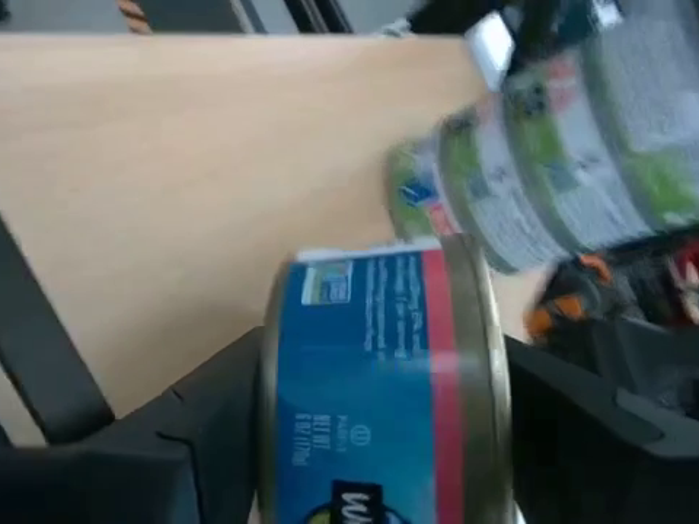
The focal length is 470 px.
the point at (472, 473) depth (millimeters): 76
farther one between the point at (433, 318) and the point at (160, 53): point at (160, 53)
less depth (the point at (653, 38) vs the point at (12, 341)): point at (12, 341)
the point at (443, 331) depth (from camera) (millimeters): 83
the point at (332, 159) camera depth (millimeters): 208
